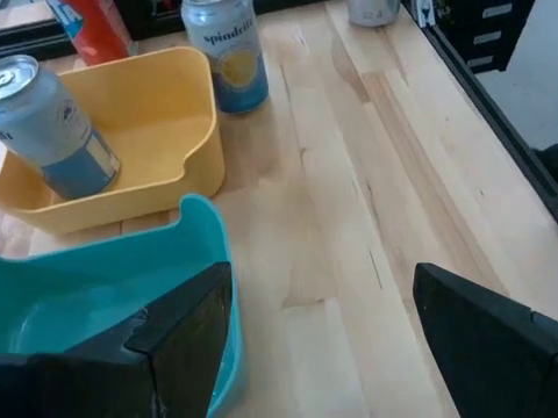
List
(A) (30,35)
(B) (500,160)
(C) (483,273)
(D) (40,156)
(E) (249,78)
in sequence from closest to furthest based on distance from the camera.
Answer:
(C) (483,273) → (D) (40,156) → (B) (500,160) → (E) (249,78) → (A) (30,35)

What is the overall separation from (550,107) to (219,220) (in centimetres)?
169.7

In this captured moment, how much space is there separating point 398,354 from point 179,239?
17.7cm

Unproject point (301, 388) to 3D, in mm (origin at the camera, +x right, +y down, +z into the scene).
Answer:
(15, 121, 251)

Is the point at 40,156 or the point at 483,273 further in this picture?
the point at 40,156

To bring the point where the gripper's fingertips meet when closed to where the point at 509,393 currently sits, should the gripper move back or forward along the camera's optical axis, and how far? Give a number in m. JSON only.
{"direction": "back", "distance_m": 0.043}

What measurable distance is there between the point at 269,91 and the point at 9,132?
0.826ft

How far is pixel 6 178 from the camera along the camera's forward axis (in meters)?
0.330

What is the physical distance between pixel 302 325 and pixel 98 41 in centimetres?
39.7

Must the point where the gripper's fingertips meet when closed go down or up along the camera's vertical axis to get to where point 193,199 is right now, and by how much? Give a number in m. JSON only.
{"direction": "up", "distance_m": 0.027}

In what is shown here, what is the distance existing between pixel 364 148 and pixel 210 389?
0.311 m

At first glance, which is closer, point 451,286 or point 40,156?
point 451,286

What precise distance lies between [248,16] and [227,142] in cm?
12.0

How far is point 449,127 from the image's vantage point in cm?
36.5

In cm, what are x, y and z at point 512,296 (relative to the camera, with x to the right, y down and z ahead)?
(16.9, 6.4, 26.6)

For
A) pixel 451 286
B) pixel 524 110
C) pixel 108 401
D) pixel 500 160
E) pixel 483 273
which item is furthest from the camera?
pixel 524 110

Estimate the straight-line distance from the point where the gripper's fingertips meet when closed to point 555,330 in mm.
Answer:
57

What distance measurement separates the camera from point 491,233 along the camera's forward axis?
0.970 feet

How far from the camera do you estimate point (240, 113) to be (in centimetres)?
41.2

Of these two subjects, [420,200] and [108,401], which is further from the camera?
[420,200]

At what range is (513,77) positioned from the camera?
1.570 metres

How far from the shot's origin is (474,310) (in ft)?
0.247

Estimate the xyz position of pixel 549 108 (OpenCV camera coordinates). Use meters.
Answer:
(1.070, -0.398, 1.448)

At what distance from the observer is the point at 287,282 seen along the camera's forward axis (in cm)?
29.6

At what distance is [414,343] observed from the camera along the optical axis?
258 millimetres

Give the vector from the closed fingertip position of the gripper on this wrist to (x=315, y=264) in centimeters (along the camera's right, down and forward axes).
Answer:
(1.6, 2.4, 19.3)

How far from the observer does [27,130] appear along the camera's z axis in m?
0.289
